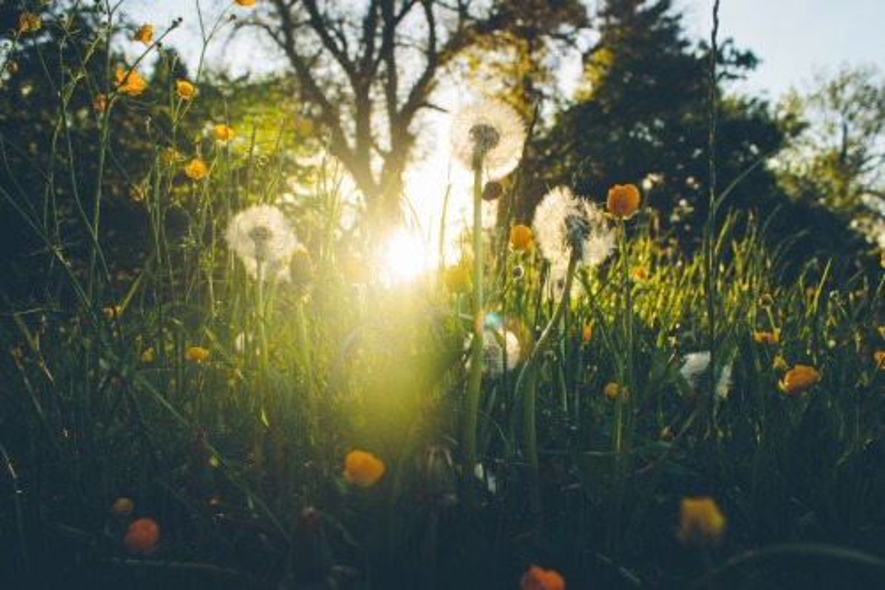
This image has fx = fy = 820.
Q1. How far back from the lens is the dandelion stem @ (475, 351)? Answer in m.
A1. The camera is 0.43m from the dandelion stem @ (475, 351).

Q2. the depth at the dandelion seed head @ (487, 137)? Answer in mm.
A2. Close to 493mm.

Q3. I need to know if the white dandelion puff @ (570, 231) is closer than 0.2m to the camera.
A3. no

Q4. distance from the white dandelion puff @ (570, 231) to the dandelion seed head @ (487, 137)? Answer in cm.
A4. Around 8cm, point to point.

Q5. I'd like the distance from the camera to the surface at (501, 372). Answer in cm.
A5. Maybe 56cm.

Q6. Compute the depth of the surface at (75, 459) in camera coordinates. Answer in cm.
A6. That's 51cm.

